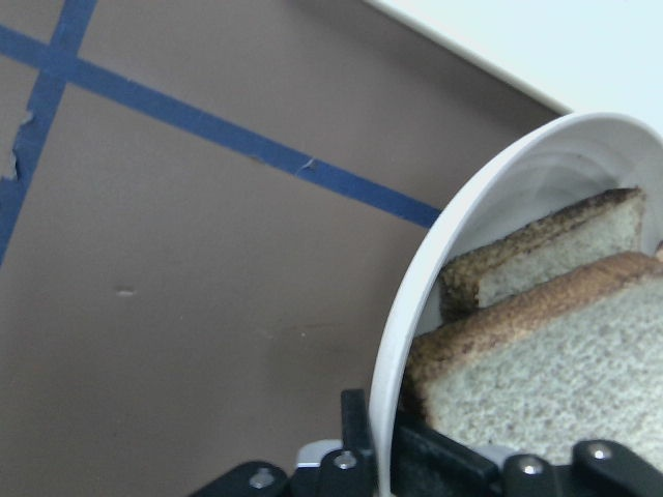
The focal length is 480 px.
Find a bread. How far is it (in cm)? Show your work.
Location: (599, 227)
Edges: (530, 223), (551, 278)
Apparent span = √((551 - 530)² + (278 - 223)²) = 59 px
Physical span ≈ 2.8 cm
Distance from the camera = focal length · physical span / apparent span = 480 · 2.8 / 59 = 22.8 cm
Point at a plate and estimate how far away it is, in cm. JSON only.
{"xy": [581, 155], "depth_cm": 23.1}
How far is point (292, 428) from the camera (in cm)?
21.6
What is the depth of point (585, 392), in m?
0.21
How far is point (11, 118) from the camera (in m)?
0.18
